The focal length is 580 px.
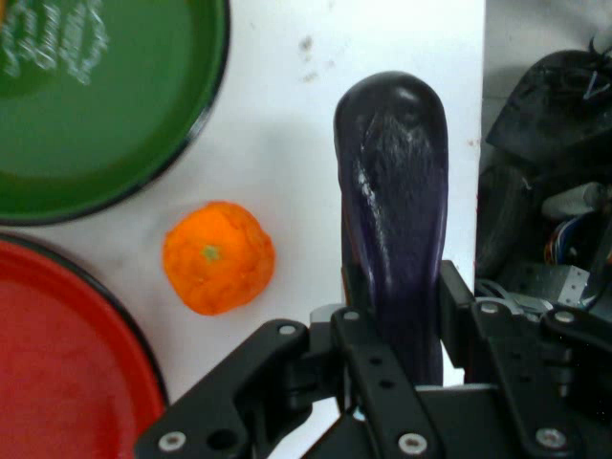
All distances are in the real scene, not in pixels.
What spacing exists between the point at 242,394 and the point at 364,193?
0.08m

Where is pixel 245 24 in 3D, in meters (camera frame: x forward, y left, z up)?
(0.344, 0.036, 0.121)

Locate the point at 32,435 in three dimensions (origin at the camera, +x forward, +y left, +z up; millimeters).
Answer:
(325, 152, -115)

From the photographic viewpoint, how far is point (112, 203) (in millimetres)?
312

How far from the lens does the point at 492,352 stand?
0.402ft

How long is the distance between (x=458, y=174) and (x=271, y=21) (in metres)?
0.14

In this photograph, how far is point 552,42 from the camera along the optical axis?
2.888ft

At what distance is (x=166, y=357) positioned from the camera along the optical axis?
331 mm

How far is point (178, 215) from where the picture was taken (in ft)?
1.10

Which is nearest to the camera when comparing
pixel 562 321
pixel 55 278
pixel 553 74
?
pixel 562 321

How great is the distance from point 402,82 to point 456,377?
204 mm

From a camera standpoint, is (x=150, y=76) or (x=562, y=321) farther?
(x=150, y=76)

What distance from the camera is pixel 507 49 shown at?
34.65 inches

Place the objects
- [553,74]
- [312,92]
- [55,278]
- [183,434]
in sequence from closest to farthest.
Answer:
1. [183,434]
2. [55,278]
3. [312,92]
4. [553,74]

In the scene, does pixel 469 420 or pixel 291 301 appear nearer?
pixel 469 420

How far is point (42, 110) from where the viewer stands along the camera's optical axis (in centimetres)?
33.8

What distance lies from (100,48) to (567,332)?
29.9cm

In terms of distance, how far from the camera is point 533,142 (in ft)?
2.44

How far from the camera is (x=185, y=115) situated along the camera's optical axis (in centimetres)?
32.2

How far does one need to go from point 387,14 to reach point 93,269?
0.23 metres

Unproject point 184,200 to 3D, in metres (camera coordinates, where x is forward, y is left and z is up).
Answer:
(0.336, 0.071, 0.017)

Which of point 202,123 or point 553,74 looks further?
point 553,74

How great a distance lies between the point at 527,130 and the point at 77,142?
23.26 inches
